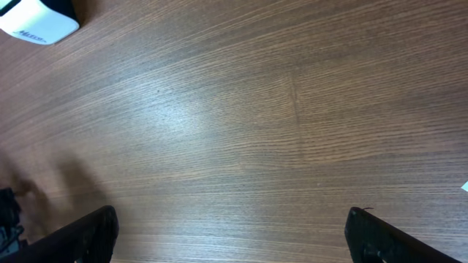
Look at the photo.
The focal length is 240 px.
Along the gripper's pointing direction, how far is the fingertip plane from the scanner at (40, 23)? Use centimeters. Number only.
26.3

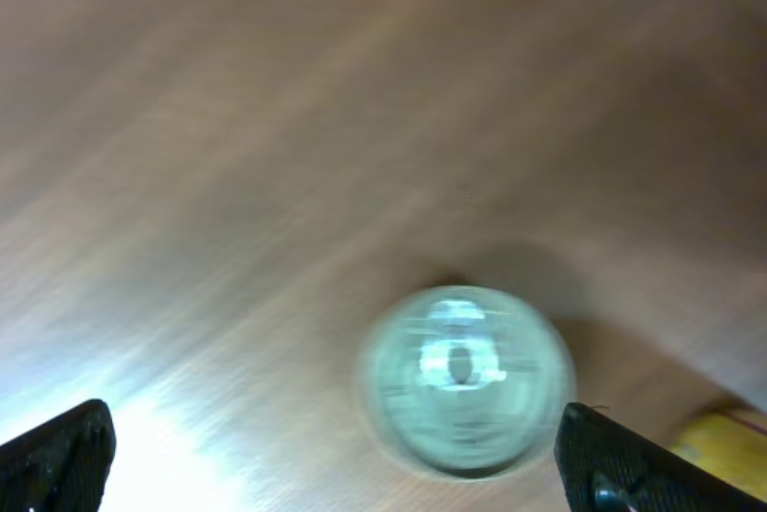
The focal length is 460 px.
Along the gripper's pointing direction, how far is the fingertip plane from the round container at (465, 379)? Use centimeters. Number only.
9.3

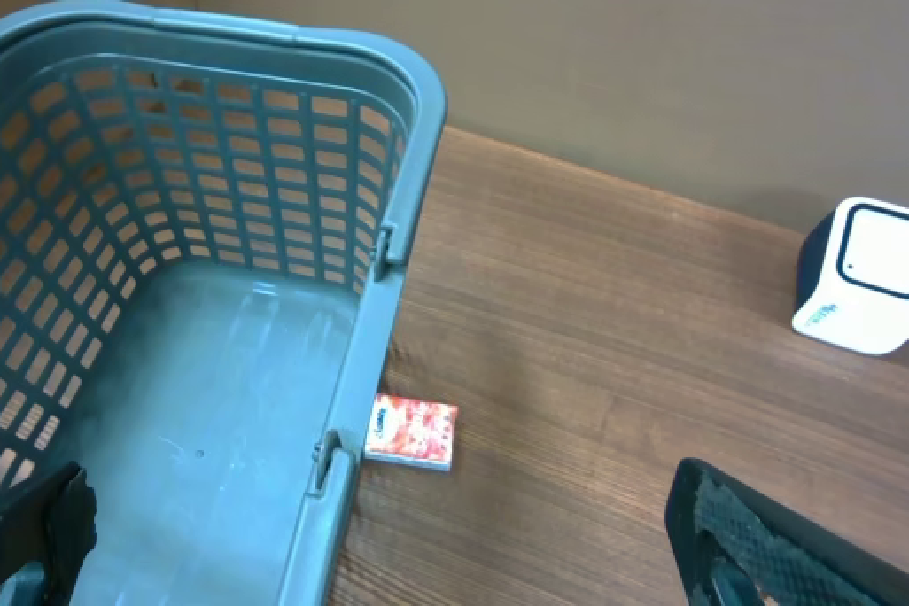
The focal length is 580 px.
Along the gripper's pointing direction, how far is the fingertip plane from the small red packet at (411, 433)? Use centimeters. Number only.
30.3

